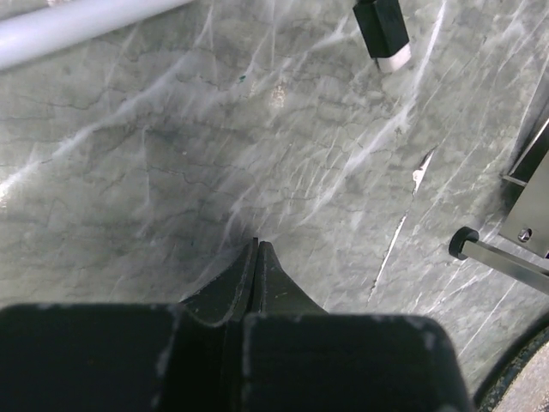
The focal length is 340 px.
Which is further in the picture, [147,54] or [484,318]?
[484,318]

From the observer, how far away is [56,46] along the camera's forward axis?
0.296ft

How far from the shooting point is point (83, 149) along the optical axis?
10.7 cm

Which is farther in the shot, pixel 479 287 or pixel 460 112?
pixel 479 287

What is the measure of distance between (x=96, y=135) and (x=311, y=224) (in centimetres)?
10.0

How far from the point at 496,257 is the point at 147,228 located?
20.7cm

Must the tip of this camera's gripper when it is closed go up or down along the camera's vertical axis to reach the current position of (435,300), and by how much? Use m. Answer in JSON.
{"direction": "down", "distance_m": 0.053}

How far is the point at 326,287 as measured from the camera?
188mm

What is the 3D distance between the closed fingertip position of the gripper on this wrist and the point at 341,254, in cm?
5.6

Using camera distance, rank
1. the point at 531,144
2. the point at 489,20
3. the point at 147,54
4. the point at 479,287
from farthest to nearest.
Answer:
the point at 479,287
the point at 531,144
the point at 489,20
the point at 147,54

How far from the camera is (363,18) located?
13.3 centimetres

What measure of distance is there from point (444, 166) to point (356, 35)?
0.333 feet

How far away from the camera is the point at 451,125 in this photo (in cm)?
18.7

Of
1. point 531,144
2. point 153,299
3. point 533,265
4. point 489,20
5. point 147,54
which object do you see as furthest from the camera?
point 531,144

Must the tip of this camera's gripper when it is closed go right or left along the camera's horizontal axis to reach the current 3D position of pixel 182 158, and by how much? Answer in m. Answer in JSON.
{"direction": "left", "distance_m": 0.027}

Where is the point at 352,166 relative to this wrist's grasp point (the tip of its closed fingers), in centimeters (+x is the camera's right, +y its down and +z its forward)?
(4.5, -3.8, 1.4)

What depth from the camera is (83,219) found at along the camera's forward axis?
115 mm

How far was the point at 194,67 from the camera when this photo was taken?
0.372ft

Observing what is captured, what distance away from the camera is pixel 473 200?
0.746ft

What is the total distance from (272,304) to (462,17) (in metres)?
0.169

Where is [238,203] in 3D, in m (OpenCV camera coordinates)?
(-0.015, -0.002, 0.141)

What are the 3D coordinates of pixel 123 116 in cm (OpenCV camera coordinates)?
(-4.9, -3.0, 10.9)

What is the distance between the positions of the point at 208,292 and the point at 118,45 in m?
0.078

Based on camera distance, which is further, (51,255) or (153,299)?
(153,299)

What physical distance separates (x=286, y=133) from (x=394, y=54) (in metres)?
0.055

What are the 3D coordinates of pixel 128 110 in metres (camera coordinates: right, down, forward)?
(-0.047, -0.032, 0.109)

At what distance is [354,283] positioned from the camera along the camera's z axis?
0.198 metres
